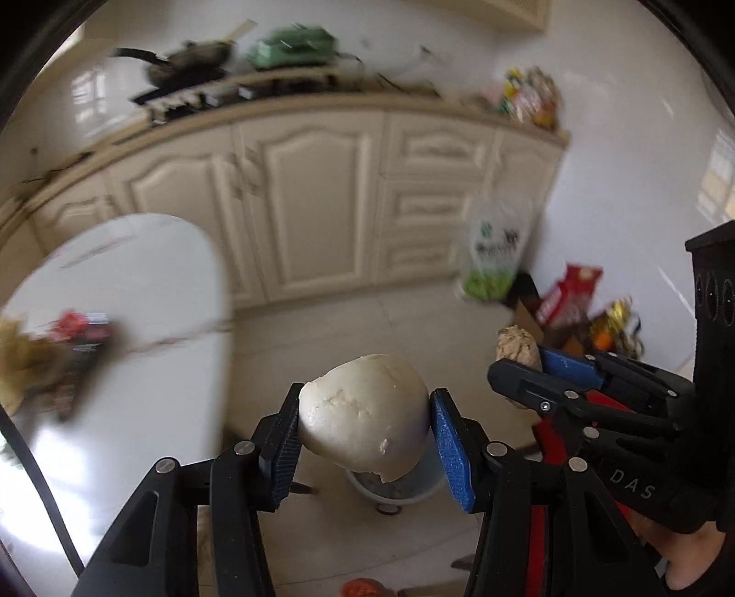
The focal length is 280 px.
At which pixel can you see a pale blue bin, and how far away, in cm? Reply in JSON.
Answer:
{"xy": [395, 489], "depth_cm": 66.3}

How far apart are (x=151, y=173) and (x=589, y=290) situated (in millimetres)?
1482

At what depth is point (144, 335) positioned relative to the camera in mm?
165

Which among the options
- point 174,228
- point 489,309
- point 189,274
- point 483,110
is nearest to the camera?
point 189,274

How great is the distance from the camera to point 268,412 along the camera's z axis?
795 mm

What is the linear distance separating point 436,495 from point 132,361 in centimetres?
77.4

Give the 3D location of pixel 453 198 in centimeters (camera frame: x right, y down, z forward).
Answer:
(29.7, -43.6, 90.3)

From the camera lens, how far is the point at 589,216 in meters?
0.79

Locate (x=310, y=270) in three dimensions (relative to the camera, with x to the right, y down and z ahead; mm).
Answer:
(-203, -184, 975)

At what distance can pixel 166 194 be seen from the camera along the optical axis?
1.907 feet

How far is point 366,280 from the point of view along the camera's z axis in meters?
1.10

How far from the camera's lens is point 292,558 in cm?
52.4

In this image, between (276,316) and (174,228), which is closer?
(174,228)

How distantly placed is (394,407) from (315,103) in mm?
742

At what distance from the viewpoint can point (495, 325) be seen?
1093mm

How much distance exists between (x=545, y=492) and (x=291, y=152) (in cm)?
80.3

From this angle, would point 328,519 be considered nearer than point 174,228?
No

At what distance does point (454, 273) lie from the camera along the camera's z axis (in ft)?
3.99
